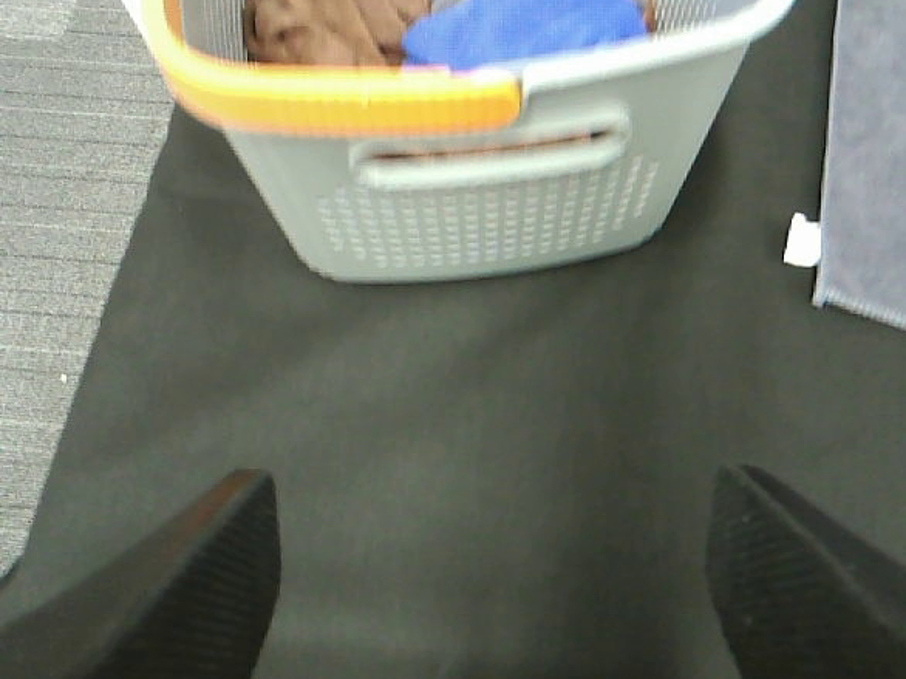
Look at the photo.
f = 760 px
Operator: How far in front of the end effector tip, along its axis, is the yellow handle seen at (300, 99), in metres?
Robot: 0.192m.
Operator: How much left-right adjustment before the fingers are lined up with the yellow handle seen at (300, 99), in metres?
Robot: 0.067m to the left.
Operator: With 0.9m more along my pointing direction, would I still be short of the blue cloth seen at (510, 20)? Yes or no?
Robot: No.
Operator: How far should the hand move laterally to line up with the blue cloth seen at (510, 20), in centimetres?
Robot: 1.7cm to the right.
